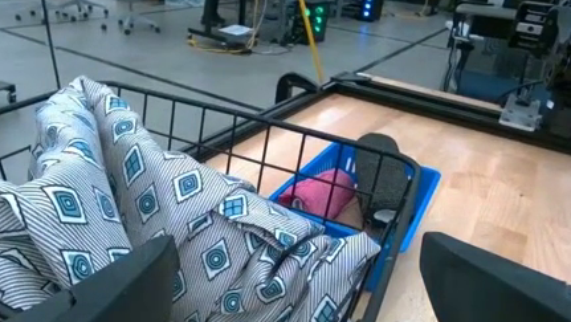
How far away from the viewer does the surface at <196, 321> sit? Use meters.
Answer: 0.239 meters
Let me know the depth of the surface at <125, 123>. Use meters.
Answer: 0.263 meters
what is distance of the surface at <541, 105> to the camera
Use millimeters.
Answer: 733 millimeters
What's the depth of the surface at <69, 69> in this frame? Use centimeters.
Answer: 342.8 centimeters
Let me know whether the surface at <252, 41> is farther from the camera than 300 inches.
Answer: Nope
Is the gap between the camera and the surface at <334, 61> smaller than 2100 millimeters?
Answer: Nope
